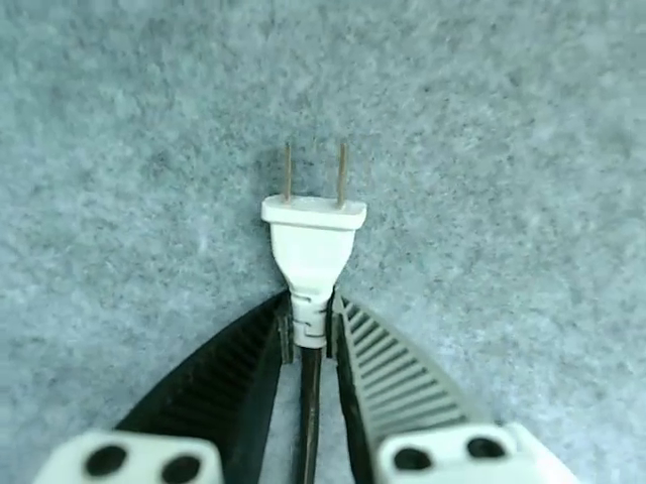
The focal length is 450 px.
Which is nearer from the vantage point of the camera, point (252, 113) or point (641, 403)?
point (252, 113)

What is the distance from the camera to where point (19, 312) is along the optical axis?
0.340 ft

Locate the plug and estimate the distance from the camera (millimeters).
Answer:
(311, 237), 101 millimeters

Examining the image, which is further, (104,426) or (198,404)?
(104,426)

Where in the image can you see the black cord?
(308, 404)

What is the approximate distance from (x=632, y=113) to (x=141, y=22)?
0.11 metres

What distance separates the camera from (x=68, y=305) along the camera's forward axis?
104 mm

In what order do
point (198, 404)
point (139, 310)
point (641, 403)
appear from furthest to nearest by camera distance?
point (641, 403), point (139, 310), point (198, 404)

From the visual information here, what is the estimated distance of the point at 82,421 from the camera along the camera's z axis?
11.2cm

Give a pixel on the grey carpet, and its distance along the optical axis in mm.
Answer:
(505,121), 104 mm

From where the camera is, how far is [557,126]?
0.10 meters

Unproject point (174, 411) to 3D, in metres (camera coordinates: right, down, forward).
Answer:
(-0.027, 0.031, 0.084)

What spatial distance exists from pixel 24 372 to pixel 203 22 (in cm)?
8.9

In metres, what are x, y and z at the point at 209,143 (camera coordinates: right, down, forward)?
(-0.025, -0.021, 0.099)

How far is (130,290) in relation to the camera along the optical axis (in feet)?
0.34

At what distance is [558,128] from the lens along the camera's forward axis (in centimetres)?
10.6

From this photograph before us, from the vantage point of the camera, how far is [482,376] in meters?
0.12

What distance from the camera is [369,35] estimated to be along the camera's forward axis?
9.7 centimetres

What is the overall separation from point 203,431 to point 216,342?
23 millimetres

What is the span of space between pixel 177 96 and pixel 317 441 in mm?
90
